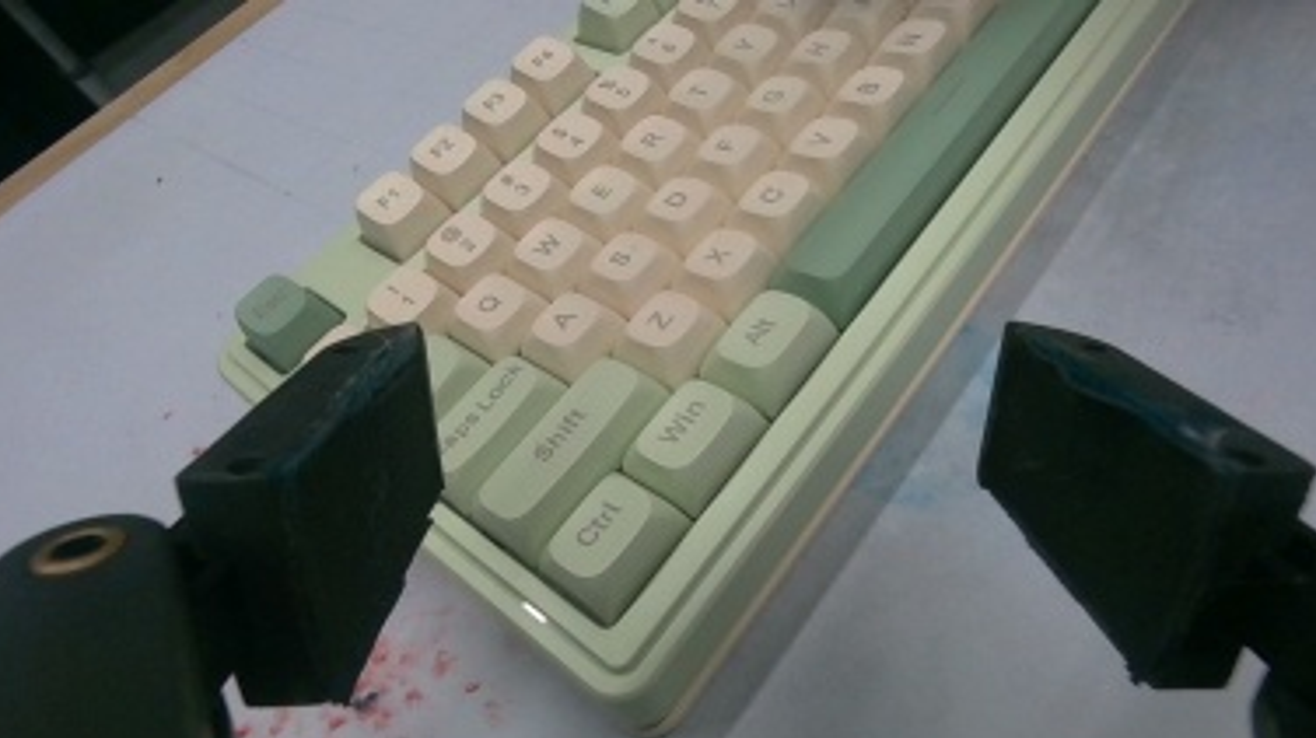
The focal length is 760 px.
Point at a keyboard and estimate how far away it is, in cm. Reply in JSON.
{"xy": [684, 243], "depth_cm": 16.2}
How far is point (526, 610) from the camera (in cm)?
13.1
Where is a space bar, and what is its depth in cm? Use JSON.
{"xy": [845, 253], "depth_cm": 14.7}
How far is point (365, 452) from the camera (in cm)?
8.5
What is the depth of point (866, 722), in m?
0.127
